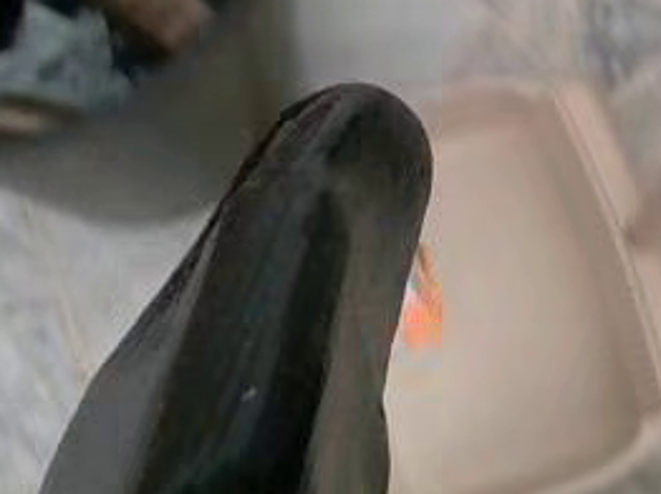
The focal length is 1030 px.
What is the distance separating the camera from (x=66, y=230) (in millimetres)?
735

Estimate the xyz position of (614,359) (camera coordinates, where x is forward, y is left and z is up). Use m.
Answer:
(0.677, -0.190, -0.075)

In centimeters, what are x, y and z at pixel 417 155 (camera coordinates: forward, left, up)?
(10.8, -0.9, 1.0)

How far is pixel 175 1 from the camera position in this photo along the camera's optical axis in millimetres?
687

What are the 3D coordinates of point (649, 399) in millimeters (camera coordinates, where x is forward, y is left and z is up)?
(666, -210, -100)

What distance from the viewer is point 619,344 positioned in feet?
2.222

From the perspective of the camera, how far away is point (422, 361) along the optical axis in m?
0.687

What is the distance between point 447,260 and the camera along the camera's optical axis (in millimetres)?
699

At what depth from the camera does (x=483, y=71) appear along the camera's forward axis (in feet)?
2.400

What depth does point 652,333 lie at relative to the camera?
675mm

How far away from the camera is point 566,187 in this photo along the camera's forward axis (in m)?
0.702

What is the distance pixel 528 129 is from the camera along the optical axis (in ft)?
2.355

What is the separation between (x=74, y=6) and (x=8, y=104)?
3.49 inches
